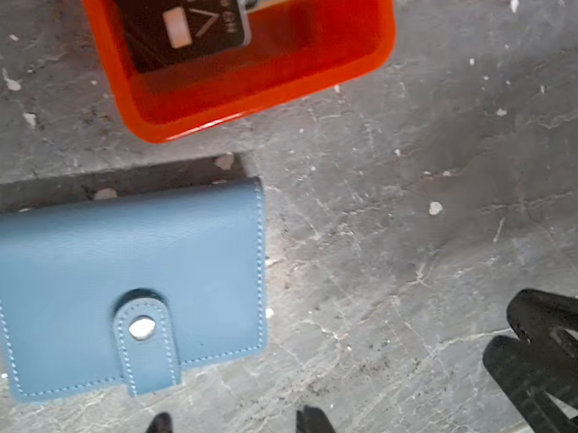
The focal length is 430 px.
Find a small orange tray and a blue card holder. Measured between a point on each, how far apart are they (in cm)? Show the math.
Small orange tray: pixel (323, 39), depth ≈ 17.6 cm
Blue card holder: pixel (124, 286), depth ≈ 17.0 cm
Gap in the image plane ≈ 12.2 cm
Depth gap = 17.6 - 17.0 = 0.6 cm
Straight-line distance = √(gap in the image plane² + depth gap²) = √(12.2² + 0.6²) = 12.2 cm
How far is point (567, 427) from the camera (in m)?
0.135
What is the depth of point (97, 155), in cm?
17.2
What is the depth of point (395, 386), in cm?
23.8
